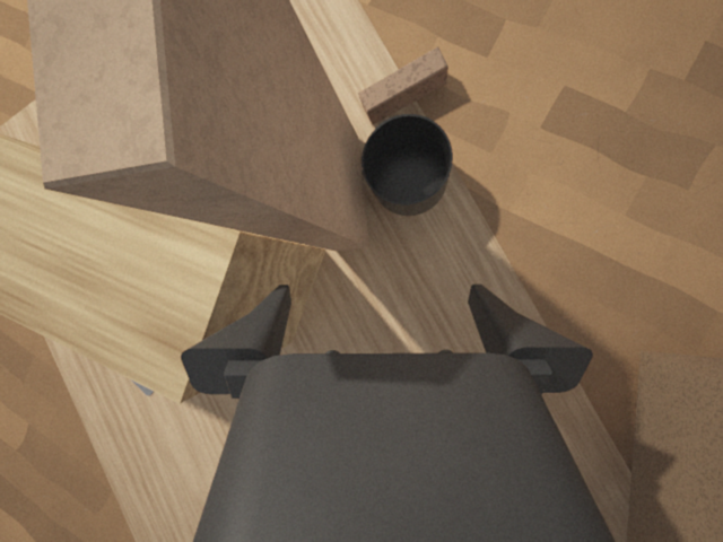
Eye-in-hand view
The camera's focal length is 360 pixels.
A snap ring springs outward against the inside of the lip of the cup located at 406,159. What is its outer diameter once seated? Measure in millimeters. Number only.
47
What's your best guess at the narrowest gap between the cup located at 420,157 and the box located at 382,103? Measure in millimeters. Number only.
19
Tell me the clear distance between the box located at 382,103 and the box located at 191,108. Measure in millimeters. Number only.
12
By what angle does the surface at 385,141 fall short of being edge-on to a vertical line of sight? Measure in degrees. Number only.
0
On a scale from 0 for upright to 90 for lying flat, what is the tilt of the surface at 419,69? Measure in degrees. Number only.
90
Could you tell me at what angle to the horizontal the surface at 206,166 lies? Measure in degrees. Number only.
90
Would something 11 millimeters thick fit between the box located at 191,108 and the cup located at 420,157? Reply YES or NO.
NO
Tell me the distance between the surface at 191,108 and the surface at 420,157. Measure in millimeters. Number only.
192
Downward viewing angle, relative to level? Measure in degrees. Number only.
80
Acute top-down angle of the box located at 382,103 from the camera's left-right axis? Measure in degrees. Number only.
26
